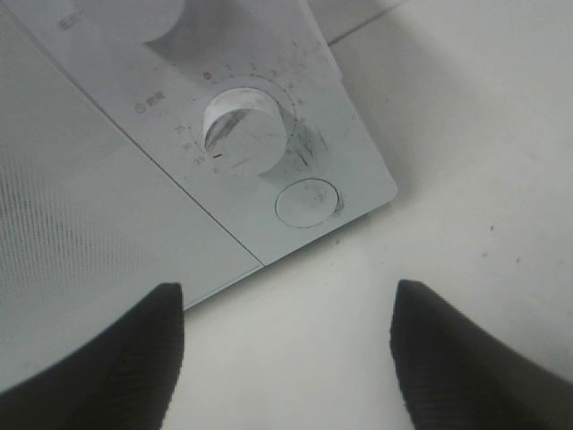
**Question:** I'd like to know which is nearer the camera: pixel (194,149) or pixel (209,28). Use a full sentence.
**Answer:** Comparing pixel (194,149) and pixel (209,28), the smaller distance from the camera belongs to pixel (209,28).

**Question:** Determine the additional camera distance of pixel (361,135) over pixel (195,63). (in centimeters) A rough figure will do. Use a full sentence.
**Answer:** Seen from the camera, pixel (361,135) lies further off than pixel (195,63) by about 4 centimeters.

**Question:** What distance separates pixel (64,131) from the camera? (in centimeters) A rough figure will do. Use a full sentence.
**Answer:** The estimated depth of pixel (64,131) from the camera is 20 centimeters.

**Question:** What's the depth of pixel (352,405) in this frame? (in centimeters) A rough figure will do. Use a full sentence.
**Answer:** The estimated depth of pixel (352,405) from the camera is 21 centimeters.

